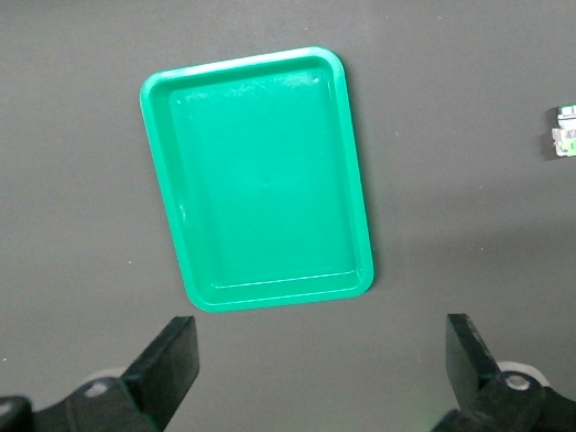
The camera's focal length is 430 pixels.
Please say distance from gripper finger tip until the green tray at column 252, row 136. (in cm)
Answer: 44.1 centimetres
